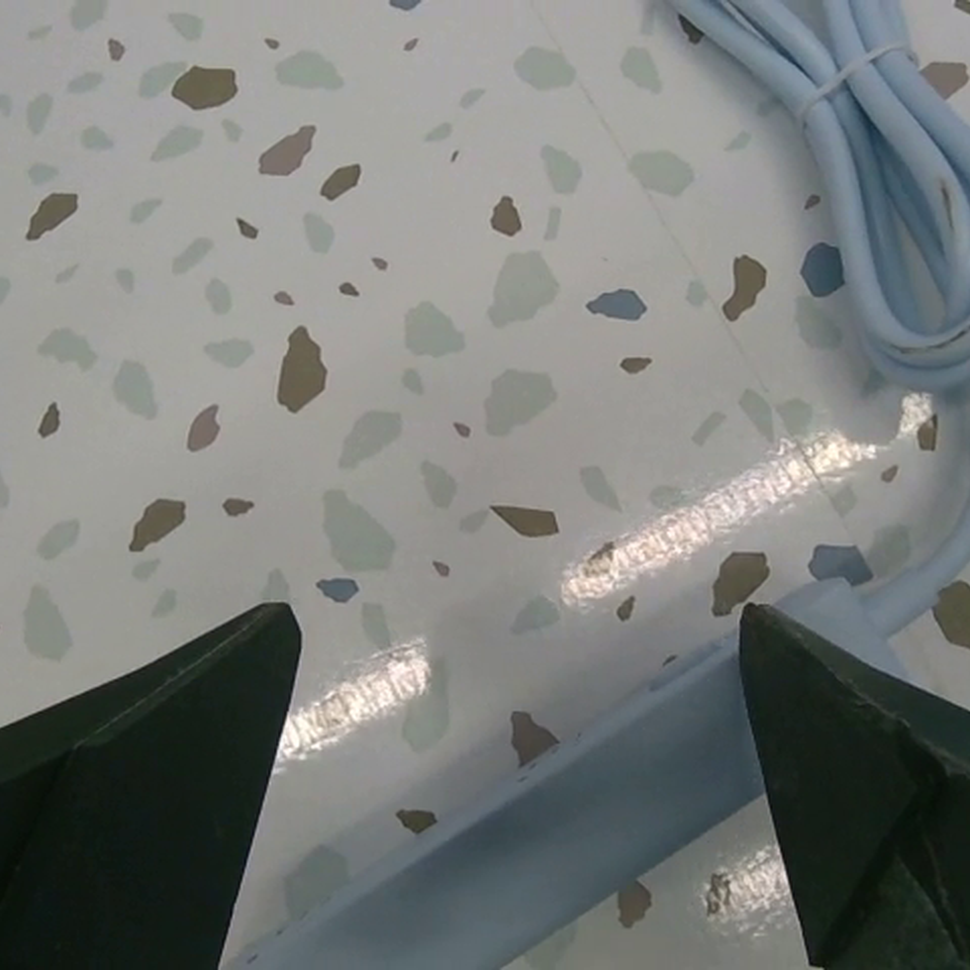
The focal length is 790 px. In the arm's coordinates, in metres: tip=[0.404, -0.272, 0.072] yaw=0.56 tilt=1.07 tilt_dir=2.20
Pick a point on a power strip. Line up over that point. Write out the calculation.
Power strip: at (546, 833)
Where the gripper would land: (552, 636)
Gap right in the image ≈ 0.003 m
Gap up in the image ≈ -0.041 m
Image right, in the arm's axes = (cos(yaw), sin(yaw)) = (cos(0.56), sin(0.56)) = (0.847, 0.531)
Image up, in the arm's axes = (-sin(yaw), cos(yaw)) = (-0.531, 0.847)
Move = gap right × image right + gap up × image up = 0.003 × (0.847, 0.531) + (-0.041) × (-0.531, 0.847) = (0.024, -0.033) m
Target = tip + move = (0.404, -0.272) + (0.024, -0.033) = (0.428, -0.305) m
Distance to move = √(0.024² + (-0.033)²) = 0.041 m
Lined up already (within 0.02 m)? 0.041 ≥ 0.02, so no
